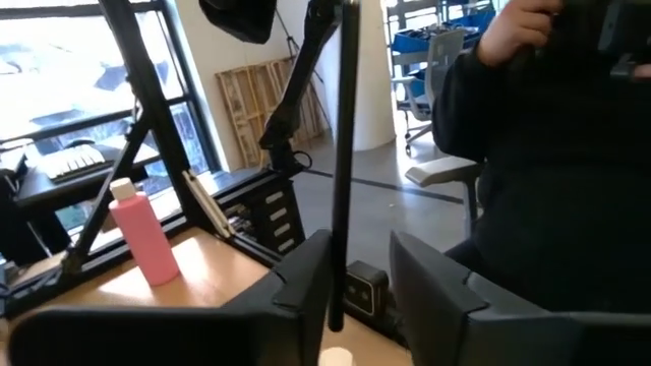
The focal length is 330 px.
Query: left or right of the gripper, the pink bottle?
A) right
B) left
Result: B
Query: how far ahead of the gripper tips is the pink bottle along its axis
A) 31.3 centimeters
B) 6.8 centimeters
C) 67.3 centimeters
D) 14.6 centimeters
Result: A
